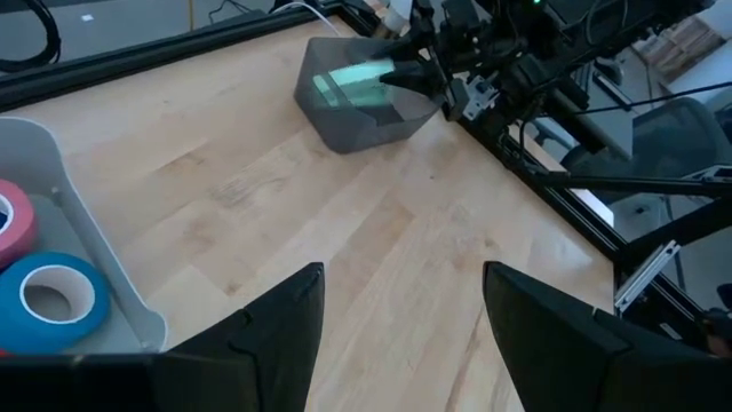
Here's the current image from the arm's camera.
[request] From the camera's point of view, how much farther is the blue roll at <52, 300> than the spot at <22, 382>? Use m.
[reply] About 0.225 meters
[request] Which is nearer in depth, the spot at <162, 128> or the spot at <527, 171>?
[reply] The spot at <162, 128>
[request] Depth-wise, which is further back, the spot at <365, 109> or the spot at <386, 301>?
[reply] The spot at <365, 109>
[request] How far does the camera sit from the spot at <360, 393>? Use m.
[reply] About 0.340 meters
[request] Estimate the camera's range to the spot at <114, 230>. Use m.
[reply] About 0.313 meters
[request] Calculate the distance from the spot at <22, 382> to the blue roll at <52, 300>. Use m.
[reply] About 0.300 meters
